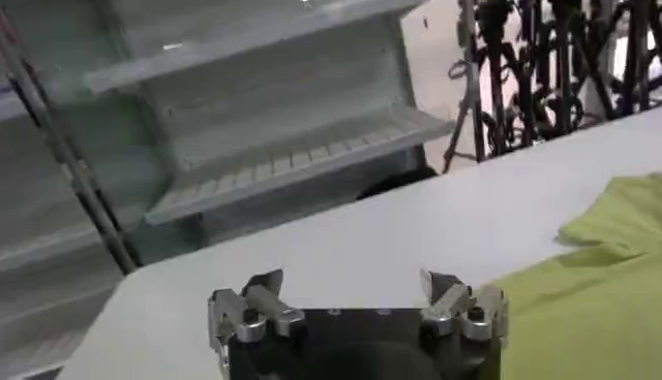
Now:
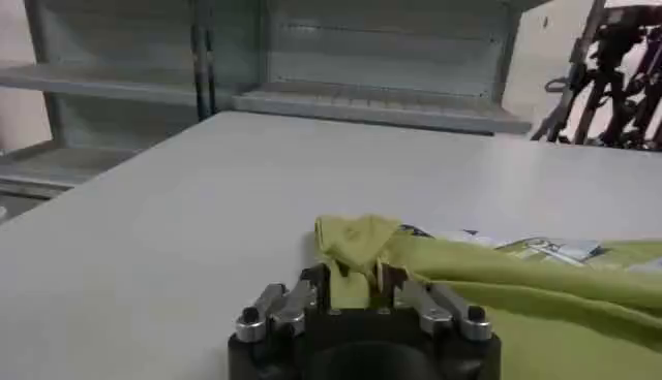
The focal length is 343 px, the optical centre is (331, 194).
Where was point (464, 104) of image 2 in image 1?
[384, 122]
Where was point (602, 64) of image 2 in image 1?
[489, 40]
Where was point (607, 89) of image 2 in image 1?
[503, 62]
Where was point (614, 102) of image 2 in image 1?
[515, 72]
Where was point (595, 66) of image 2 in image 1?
[484, 44]
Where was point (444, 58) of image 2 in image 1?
[345, 83]
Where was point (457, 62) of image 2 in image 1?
[359, 82]
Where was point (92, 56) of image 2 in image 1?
out of view
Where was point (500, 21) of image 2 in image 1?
[382, 31]
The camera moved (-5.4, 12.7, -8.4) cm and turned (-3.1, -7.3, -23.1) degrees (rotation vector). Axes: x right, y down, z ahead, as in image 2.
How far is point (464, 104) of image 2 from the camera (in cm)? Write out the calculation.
Same point in image 1: (384, 122)
Lens distortion: small
Without the rotation = (384, 122) rotated by (3.1, 7.3, 23.1) degrees = (459, 137)
Shift in y = 137 - 104 = 33 px
Pixels from centre = 137 - 194 = -57 px
Depth = (focal length * move down - pixels from centre * move ahead) / shift = (343 * 12.7 - (-57) * (-8.4)) / 33 = (4356.1 - 478.8) / 33 = 3877.3 / 33 = 117.5 cm
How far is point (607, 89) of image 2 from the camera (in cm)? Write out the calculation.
Same point in image 1: (503, 62)
Lens distortion: small
Without the rotation = (503, 62) rotated by (3.1, 7.3, 23.1) degrees = (612, 125)
Shift in y = 125 - 89 = 36 px
Pixels from centre = 125 - 194 = -69 px
Depth = (focal length * move down - pixels from centre * move ahead) / shift = (343 * 12.7 - (-69) * (-8.4)) / 36 = (4356.1 - 579.6) / 36 = 3776.5 / 36 = 104.9 cm
